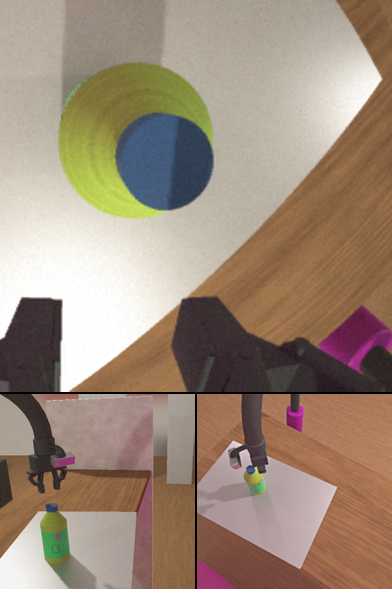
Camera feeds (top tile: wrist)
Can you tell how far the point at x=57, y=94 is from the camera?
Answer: approx. 22.4 cm
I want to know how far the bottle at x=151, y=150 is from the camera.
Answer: approx. 10.6 cm
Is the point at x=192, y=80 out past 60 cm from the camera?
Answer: no
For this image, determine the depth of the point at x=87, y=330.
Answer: approx. 28.6 cm
